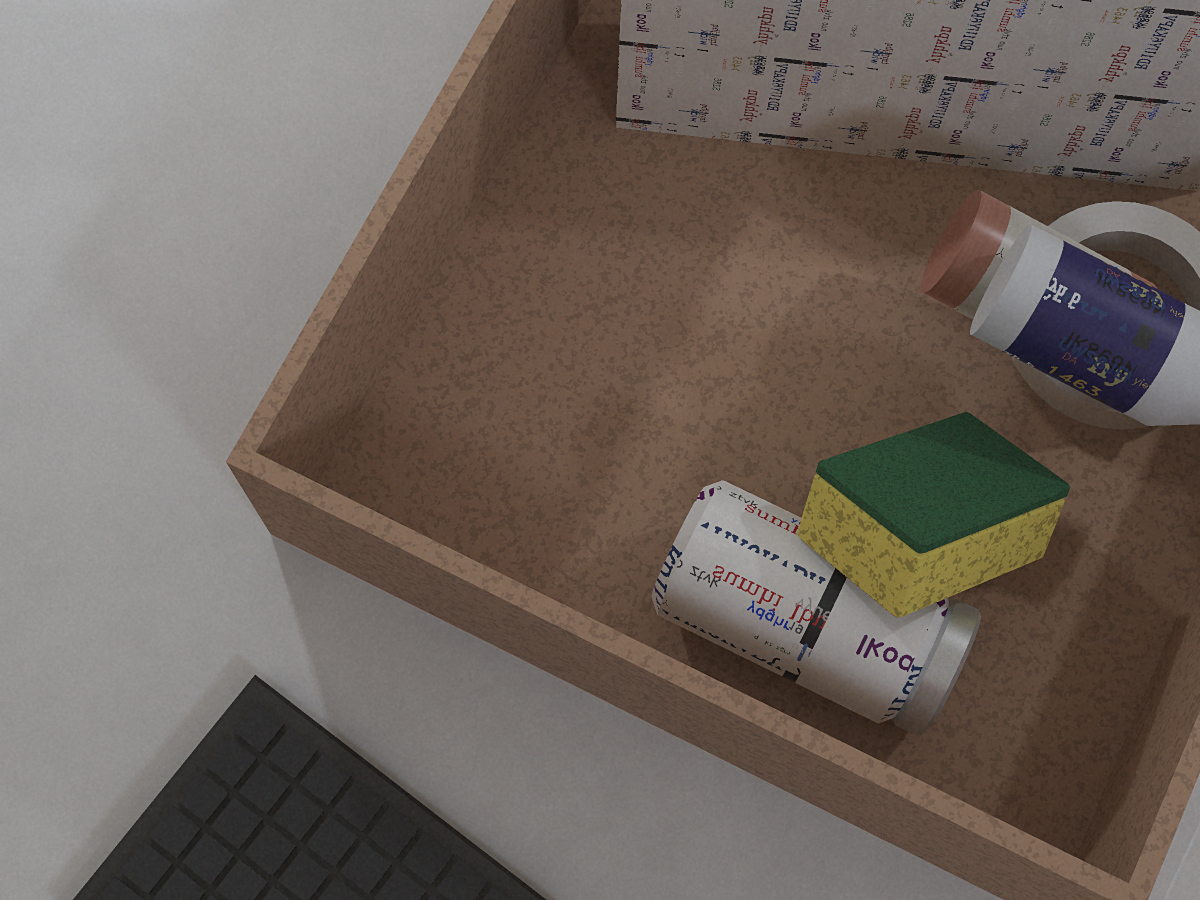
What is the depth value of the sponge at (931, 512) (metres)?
0.799
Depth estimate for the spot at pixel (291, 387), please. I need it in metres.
0.796
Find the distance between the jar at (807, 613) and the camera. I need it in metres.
0.825
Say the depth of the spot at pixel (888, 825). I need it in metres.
0.825
